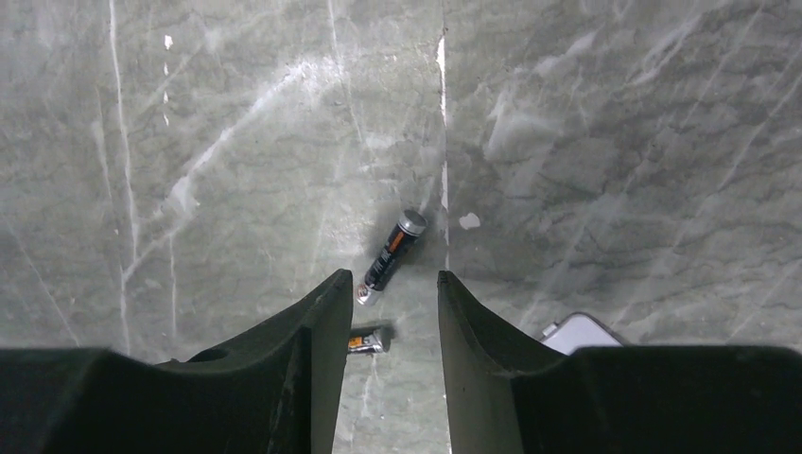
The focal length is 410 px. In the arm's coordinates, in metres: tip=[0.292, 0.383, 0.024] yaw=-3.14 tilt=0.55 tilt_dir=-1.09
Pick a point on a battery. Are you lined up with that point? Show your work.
Battery: at (408, 231)
Spot straight below the gripper: (397, 269)
Offset right in the picture ~ 0.004 m
Offset up in the picture ~ 0.017 m
Picture right, in the arm's axes = (cos(yaw), sin(yaw)) = (cos(-3.14), sin(-3.14)) = (-1.000, -0.002)
Picture up, in the arm's axes = (-sin(yaw), cos(yaw)) = (0.002, -1.000)
Move = offset right * picture right + offset up * picture up = 0.004 * (-1.000, -0.002) + 0.017 * (0.002, -1.000) = (-0.004, -0.017) m
Goal = tip + move = (0.292, 0.383) + (-0.004, -0.017) = (0.288, 0.366) m
Length of the move = sqrt((-0.004)**2 + (-0.017)**2) = 0.017 m
Lined up (within 0.02 m)? 0.017 < 0.02, so yes
